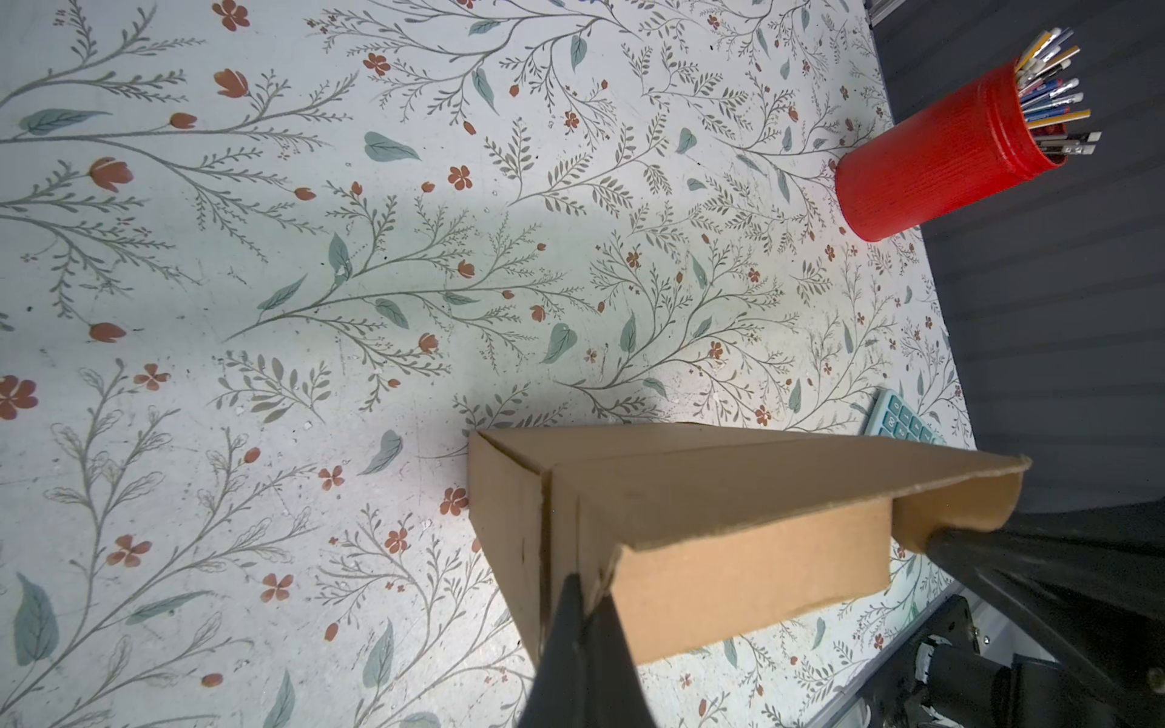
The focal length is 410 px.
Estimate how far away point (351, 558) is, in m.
0.23
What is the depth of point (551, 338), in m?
0.29
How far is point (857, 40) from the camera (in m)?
0.54
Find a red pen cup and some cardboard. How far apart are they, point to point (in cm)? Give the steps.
Red pen cup: pixel (960, 153), depth ~ 37.6 cm
Cardboard: pixel (633, 522), depth ~ 7.9 cm
Gap in the image plane ~ 39.9 cm
Depth gap = 37.6 - 7.9 = 29.7 cm
Straight-line distance = sqrt(gap in the image plane**2 + depth gap**2) = sqrt(39.9**2 + 29.7**2) = 49.7 cm
